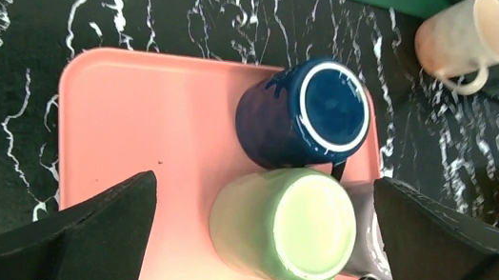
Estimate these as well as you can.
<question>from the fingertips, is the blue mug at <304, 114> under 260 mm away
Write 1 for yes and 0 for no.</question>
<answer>1</answer>
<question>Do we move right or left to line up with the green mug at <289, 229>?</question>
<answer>right</answer>
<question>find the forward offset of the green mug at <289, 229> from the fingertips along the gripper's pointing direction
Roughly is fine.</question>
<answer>about 3 cm</answer>
